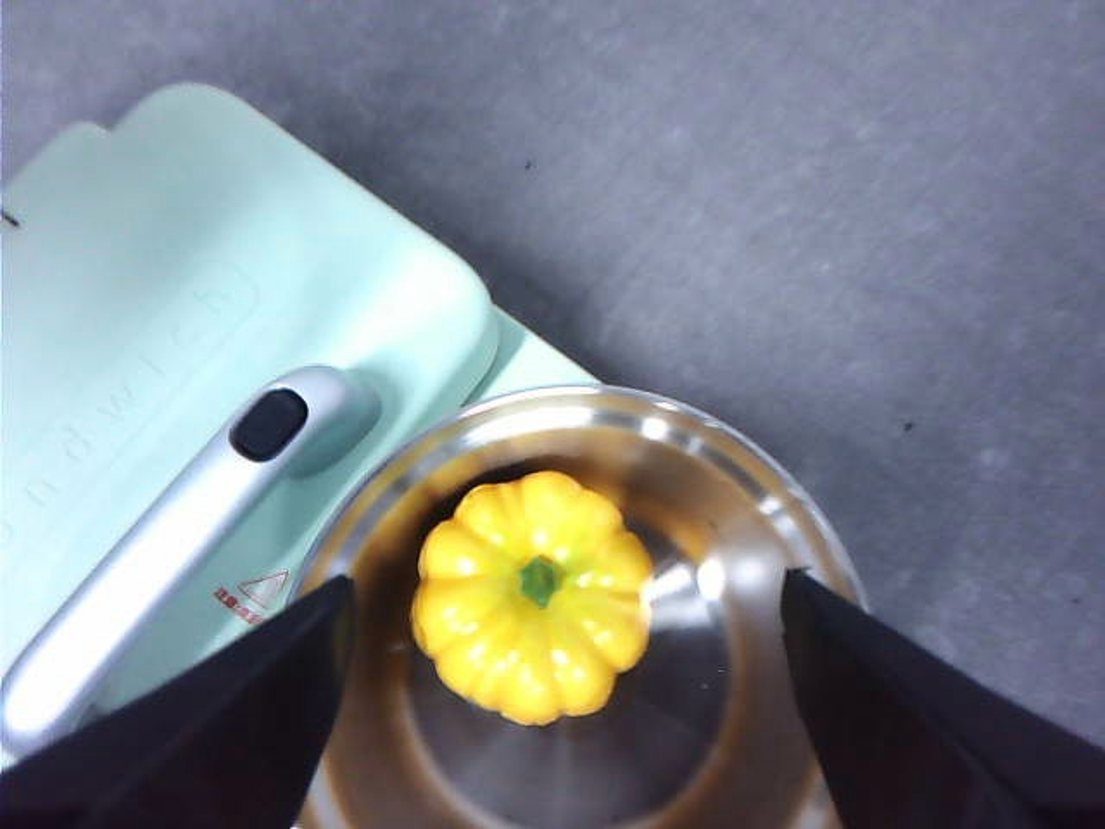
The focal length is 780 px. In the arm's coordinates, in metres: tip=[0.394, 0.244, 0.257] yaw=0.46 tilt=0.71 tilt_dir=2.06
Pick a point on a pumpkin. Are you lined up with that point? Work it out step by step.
Pumpkin: at (532, 593)
Where the gripper would land, going straight down: (575, 642)
Offset right in the image ≈ -0.013 m
Offset up in the image ≈ 0.014 m
Image right, in the arm's axes = (cos(yaw), sin(yaw)) = (cos(0.46), sin(0.46)) = (0.896, 0.444)
Image up, in the arm's axes = (-sin(yaw), cos(yaw)) = (-0.444, 0.896)
Move = offset right · image right + offset up · image up = -0.013 · (0.896, 0.444) + 0.014 · (-0.444, 0.896) = (-0.018, 0.007) m
Goal = tip + move = (0.394, 0.244) + (-0.018, 0.007) = (0.376, 0.251) m
Distance to move = √((-0.018)² + 0.007²) = 0.019 m
Lined up (within 0.02 m)? 0.019 < 0.02, so yes
